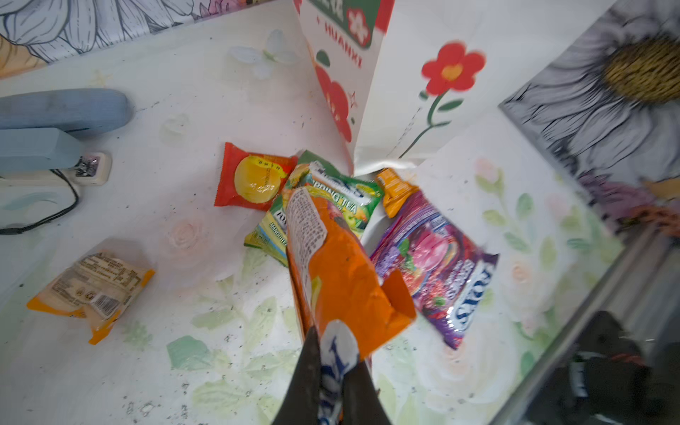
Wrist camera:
(1) Check the photo: how much farther is the point at (89, 74) than the point at (70, 255)?
a) 79 millimeters
b) 165 millimeters
Solution: a
(2) Depth to the point at (515, 370), please.
a) 1436 millimeters
b) 309 millimeters
c) 861 millimeters
d) 516 millimeters
Solution: b
(3) Along the viewing direction, how far away is the point at (148, 364)?
a) 256 millimeters
b) 125 millimeters
Solution: a
(4) Estimate how far from the lens the point at (118, 345) is.
a) 257 millimeters
b) 65 millimeters
c) 512 millimeters
d) 129 millimeters
Solution: a
